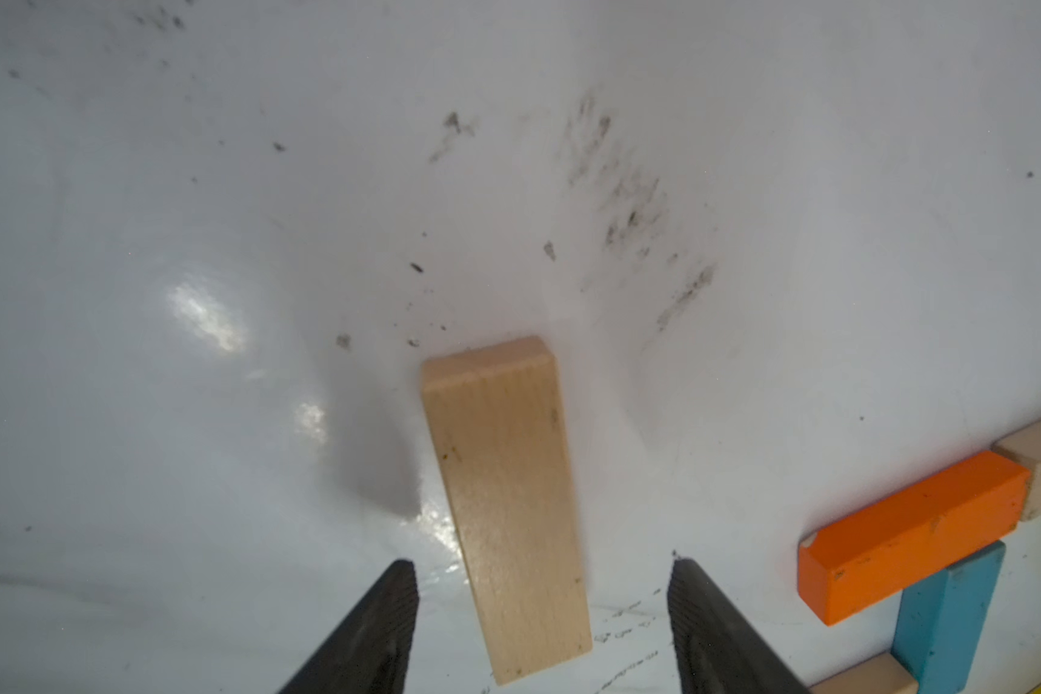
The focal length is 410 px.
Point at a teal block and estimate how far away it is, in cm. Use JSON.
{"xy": [948, 599], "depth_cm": 16.2}
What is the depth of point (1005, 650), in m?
0.226
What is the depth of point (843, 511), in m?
0.150
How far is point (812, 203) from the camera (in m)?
0.105
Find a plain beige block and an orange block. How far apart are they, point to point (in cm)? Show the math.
Plain beige block: pixel (492, 402), depth ~ 8.9 cm
Orange block: pixel (875, 551), depth ~ 13.9 cm
Gap in the image plane ~ 13.6 cm
Depth gap = 13.9 - 8.9 = 5.0 cm
Total distance = sqrt(gap in the image plane**2 + depth gap**2) = sqrt(13.6**2 + 5.0**2) = 14.5 cm
